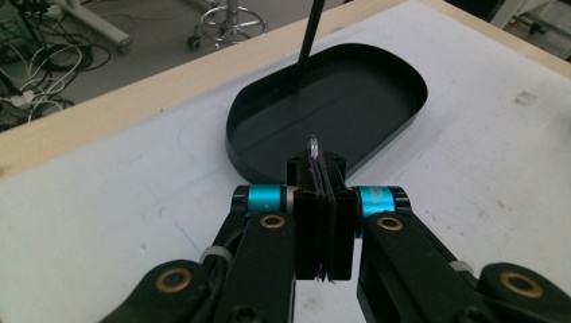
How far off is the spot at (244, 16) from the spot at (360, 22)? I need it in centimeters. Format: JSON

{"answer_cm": 134.6}

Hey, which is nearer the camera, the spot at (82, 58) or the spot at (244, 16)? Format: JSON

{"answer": "spot at (82, 58)"}

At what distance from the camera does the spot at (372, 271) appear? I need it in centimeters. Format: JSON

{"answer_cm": 7.2}

